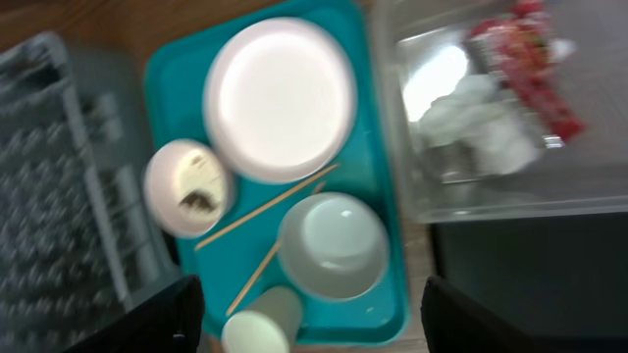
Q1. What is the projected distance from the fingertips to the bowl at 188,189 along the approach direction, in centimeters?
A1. The bowl at 188,189 is 30.6 centimeters ahead.

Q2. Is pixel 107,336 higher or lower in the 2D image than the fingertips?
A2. In the 2D image, pixel 107,336 appears lower than the fingertips.

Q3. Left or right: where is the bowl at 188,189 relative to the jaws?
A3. For the bowl at 188,189, it's left.

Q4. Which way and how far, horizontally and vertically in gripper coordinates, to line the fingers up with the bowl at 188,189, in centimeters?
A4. It's 16.6 centimeters left and 12.4 centimeters down.

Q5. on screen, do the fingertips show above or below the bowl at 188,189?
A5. In the picture, the fingertips are below the bowl at 188,189.

